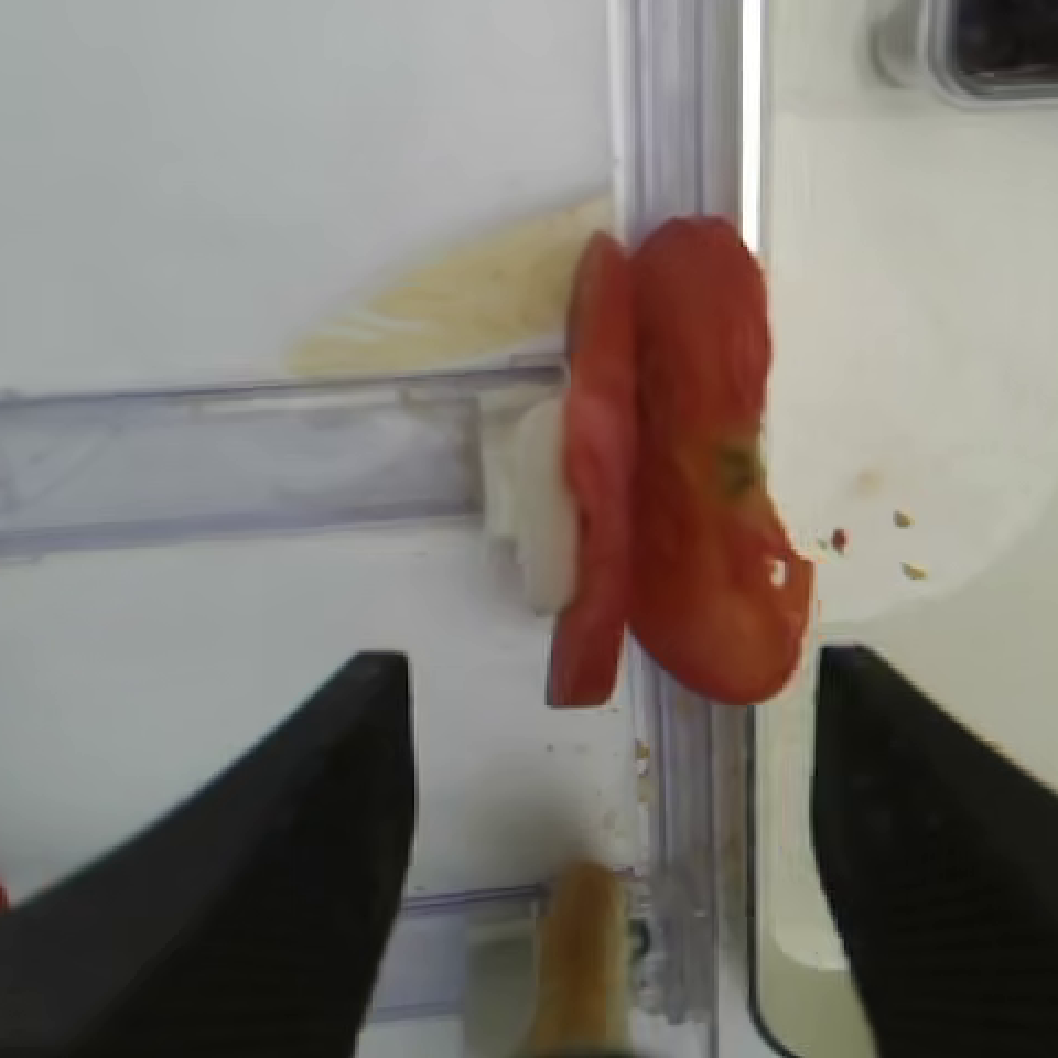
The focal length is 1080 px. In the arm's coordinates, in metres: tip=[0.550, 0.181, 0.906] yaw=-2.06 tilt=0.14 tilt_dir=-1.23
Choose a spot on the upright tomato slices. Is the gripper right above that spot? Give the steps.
Upright tomato slices: at (677, 527)
Going straight down, the gripper lands at: (570, 524)
Error right in the picture ≈ 0.020 m
Error up in the picture ≈ -0.003 m
Picture right, in the arm's axes = (cos(yaw), sin(yaw)) = (cos(-2.06), sin(-2.06)) = (-0.470, -0.883)
Picture up, in the arm's axes = (-sin(yaw), cos(yaw)) = (0.883, -0.470)
Move = error right * picture right + error up * picture up = 0.020 * (-0.470, -0.883) + (-0.003) * (0.883, -0.470) = (-0.012, -0.016) m
New position = tip + move = (0.550, 0.181) + (-0.012, -0.016) = (0.538, 0.165) m
Length of the move = sqrt((-0.012)^2 + (-0.016)^2) = 0.02000 m
Lined up (within 0.02 m)? 0.02000 >= 0.02, so no
